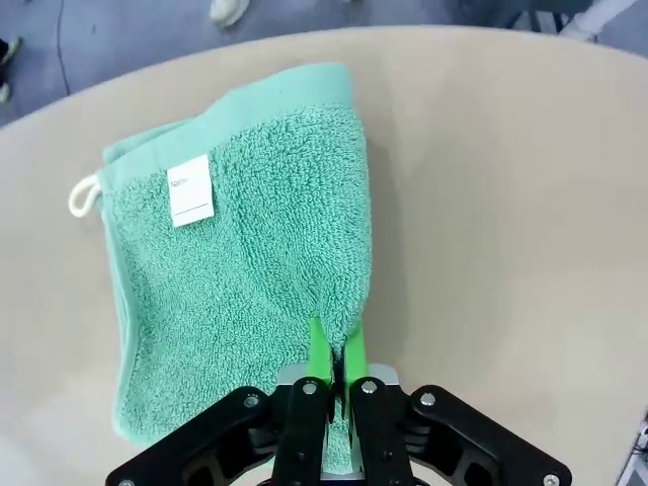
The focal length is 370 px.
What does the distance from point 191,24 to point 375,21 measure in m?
0.637

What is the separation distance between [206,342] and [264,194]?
0.074 m

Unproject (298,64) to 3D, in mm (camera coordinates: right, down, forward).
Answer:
(-15, -103, 183)

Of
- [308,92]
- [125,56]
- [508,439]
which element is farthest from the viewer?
[125,56]

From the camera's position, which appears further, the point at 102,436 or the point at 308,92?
the point at 102,436

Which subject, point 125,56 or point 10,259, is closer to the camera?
point 10,259

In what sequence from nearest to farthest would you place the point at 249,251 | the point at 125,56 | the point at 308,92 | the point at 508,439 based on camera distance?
the point at 508,439, the point at 308,92, the point at 249,251, the point at 125,56

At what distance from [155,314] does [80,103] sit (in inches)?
6.83

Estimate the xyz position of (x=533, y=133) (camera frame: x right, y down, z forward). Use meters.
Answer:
(0.112, -0.064, 0.169)

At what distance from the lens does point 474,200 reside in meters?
0.180

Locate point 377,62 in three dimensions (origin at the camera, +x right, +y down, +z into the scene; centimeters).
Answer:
(2.7, -10.1, 17.7)

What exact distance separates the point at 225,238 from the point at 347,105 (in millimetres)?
75

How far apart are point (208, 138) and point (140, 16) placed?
4.703 feet

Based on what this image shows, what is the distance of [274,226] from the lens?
0.471 feet

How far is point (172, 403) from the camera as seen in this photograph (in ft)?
0.522

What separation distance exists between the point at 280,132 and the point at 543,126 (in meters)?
0.141

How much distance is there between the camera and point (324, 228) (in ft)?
0.440

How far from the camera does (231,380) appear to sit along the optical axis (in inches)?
6.13

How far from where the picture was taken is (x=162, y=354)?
0.165 m

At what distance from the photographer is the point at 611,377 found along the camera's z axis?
0.179m

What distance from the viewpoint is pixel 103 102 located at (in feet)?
0.677

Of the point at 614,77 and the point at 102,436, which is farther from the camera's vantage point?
the point at 102,436

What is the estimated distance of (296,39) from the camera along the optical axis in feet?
0.599
